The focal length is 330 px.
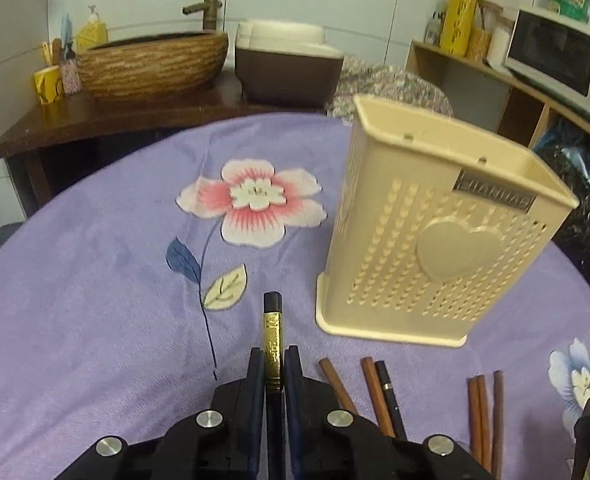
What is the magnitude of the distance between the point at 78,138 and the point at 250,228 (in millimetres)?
519

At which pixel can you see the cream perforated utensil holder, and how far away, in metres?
[433,242], 0.169 metres

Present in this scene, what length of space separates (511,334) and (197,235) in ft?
1.041

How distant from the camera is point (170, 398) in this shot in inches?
6.94

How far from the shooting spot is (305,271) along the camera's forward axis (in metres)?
0.278

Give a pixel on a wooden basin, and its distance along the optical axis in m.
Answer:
(155, 61), 0.542 m

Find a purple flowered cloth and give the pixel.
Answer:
(88, 289)

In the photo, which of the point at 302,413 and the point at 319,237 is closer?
the point at 302,413

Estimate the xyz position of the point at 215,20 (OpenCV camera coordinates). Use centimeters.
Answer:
(-22.1, -66.2, 79.0)

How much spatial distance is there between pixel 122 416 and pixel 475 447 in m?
0.237

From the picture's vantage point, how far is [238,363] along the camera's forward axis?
204 millimetres

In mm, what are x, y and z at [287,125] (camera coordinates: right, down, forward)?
(-10, -177, 480)

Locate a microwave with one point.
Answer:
(565, 56)

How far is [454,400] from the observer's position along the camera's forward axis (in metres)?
0.200

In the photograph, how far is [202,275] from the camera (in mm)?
258

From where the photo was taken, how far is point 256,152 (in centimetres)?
43.2

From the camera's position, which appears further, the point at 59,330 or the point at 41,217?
the point at 41,217

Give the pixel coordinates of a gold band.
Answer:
(272,337)

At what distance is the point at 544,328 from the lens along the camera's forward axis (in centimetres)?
26.4

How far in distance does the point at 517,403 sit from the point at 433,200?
198mm

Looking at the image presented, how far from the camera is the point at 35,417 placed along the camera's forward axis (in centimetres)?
13.9

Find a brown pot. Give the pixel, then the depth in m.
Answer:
(290, 69), 0.579 m

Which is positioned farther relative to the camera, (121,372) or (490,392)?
(490,392)
